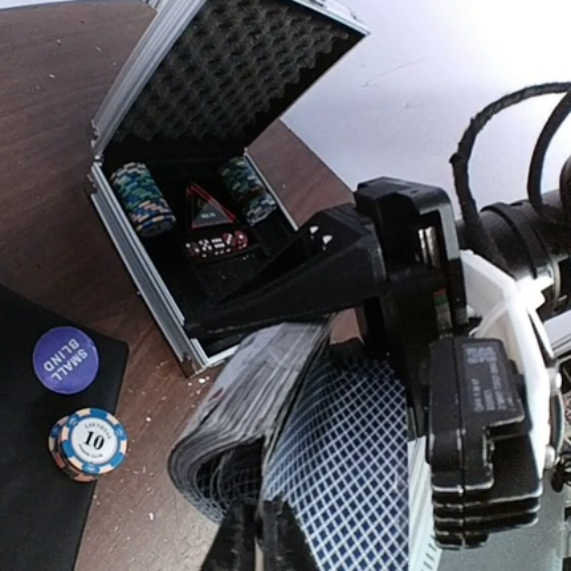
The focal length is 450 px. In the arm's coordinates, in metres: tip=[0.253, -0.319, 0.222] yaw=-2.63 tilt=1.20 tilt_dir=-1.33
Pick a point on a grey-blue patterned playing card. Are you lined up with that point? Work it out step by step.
Grey-blue patterned playing card: pixel (337, 464)
Spot straight below the gripper: (74, 550)
Offset right in the image ≈ 0.032 m
Offset up in the image ≈ 0.020 m
Image right, in the arm's axes = (cos(yaw), sin(yaw)) = (cos(-2.63), sin(-2.63)) = (-0.872, -0.490)
Image up, in the arm's axes = (-sin(yaw), cos(yaw)) = (0.490, -0.872)
Move = offset right × image right + offset up × image up = 0.032 × (-0.872, -0.490) + 0.020 × (0.490, -0.872) = (-0.018, -0.033) m
Goal = tip + move = (0.253, -0.319) + (-0.018, -0.033) = (0.235, -0.352) m
Distance to move = √((-0.018)² + (-0.033)²) = 0.038 m
Lined up (within 0.02 m)? 0.038 ≥ 0.02, so no
